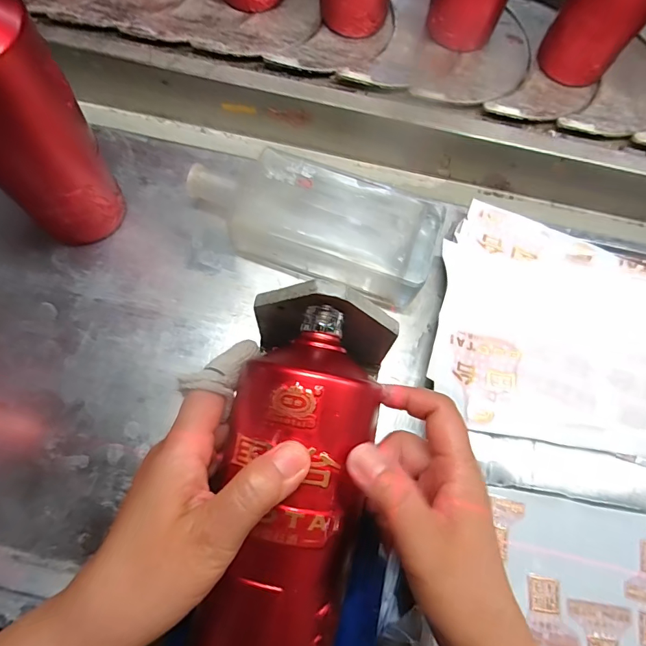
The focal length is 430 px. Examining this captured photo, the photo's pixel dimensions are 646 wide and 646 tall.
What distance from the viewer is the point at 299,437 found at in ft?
0.69

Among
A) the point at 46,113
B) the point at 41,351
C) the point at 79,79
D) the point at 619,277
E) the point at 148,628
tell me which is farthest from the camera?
the point at 79,79

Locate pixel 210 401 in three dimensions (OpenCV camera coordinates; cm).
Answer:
(-6.0, 4.2, 22.9)

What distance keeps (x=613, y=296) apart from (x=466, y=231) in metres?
0.15

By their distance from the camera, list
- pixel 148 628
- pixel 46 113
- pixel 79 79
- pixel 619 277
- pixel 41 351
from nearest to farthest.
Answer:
pixel 148 628 < pixel 46 113 < pixel 41 351 < pixel 619 277 < pixel 79 79

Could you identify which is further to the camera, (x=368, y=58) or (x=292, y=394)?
(x=368, y=58)

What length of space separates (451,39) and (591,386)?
15.20 inches

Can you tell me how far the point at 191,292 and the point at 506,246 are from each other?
0.29 meters

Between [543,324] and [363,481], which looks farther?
[543,324]

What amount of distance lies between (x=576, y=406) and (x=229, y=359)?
0.29 metres

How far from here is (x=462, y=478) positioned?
22.2cm

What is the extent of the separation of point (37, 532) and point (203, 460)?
0.19 meters

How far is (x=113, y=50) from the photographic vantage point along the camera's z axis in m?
0.42

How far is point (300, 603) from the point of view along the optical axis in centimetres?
21.2

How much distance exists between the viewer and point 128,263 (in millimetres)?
385

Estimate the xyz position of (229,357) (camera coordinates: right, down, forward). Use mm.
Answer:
(-55, 20, 250)

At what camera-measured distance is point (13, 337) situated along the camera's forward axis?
0.35 meters

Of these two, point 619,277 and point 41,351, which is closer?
point 41,351

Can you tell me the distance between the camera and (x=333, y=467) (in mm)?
211

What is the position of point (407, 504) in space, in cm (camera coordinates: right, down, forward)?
(3.9, 8.3, 19.7)

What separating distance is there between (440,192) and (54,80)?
365mm

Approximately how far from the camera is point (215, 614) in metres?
0.22

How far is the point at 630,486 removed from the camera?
13.39 inches
